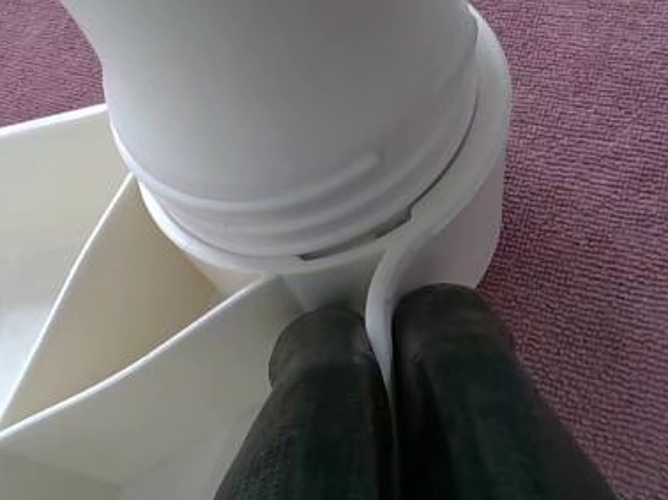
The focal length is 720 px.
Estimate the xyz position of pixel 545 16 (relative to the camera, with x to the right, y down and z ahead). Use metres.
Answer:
(0.051, -0.056, 0.175)

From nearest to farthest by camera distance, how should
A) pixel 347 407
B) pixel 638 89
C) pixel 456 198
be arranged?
pixel 347 407
pixel 456 198
pixel 638 89

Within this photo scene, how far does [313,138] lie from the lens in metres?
0.078

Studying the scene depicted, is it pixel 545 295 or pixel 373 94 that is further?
pixel 545 295

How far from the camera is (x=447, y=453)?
6.4 centimetres

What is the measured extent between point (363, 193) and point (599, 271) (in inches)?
2.78

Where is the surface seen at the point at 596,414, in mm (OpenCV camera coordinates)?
(45, 28, 122)

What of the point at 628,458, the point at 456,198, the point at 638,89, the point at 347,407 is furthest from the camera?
the point at 638,89

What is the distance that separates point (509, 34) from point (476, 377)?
0.127 meters

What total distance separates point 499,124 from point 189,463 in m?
0.080

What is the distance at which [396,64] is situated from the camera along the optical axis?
0.258ft

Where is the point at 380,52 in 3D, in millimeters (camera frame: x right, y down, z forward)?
(5, -21, 77)

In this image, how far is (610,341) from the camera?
128mm

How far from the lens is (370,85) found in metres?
0.078

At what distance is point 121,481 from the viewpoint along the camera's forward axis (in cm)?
13.3

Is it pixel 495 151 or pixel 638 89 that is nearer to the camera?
pixel 495 151

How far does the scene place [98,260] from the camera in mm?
127

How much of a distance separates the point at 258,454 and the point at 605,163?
110 millimetres

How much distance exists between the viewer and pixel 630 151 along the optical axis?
0.149 meters

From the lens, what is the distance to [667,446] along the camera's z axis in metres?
0.117

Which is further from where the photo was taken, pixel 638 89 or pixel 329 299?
pixel 638 89

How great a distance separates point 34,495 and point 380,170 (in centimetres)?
8.4
